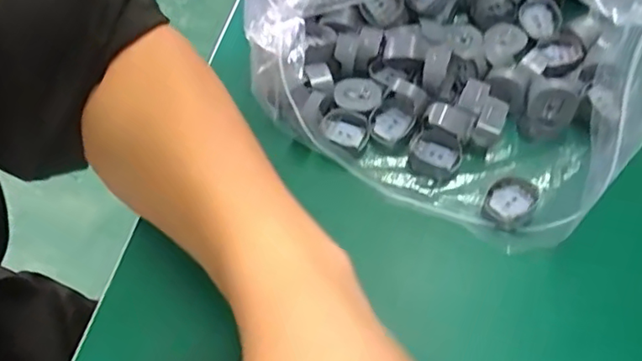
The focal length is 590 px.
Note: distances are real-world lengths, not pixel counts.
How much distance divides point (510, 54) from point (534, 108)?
0.144ft

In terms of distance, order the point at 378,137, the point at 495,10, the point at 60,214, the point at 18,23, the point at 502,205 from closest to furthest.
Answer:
the point at 18,23 < the point at 502,205 < the point at 378,137 < the point at 495,10 < the point at 60,214

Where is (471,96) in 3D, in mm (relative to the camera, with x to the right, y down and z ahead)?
(85, -48, 335)

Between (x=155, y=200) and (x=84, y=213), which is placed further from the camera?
(x=84, y=213)

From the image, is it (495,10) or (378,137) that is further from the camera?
(495,10)

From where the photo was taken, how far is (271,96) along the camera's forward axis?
0.352 metres

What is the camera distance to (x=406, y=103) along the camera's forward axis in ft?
1.147

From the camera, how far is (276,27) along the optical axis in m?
0.325

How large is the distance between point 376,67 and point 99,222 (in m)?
1.011

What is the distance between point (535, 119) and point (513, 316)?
0.113 metres

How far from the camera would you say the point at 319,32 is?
0.371m

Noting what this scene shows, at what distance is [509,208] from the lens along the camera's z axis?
319 millimetres

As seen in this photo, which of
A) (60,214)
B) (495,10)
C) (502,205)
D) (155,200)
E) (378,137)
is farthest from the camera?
(60,214)

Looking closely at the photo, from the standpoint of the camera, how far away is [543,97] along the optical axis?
333mm

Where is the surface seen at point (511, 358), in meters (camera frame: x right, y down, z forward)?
(0.104, 0.097, 0.325)

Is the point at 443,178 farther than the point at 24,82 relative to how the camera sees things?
Yes

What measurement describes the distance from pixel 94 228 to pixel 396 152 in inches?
40.82

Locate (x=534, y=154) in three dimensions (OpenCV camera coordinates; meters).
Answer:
(0.124, -0.015, 0.345)

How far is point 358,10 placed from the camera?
0.368 metres

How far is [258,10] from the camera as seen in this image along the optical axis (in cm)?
34.2

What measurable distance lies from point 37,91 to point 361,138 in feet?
0.565

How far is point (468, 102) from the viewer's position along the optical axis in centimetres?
33.6

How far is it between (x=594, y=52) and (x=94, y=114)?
0.956ft
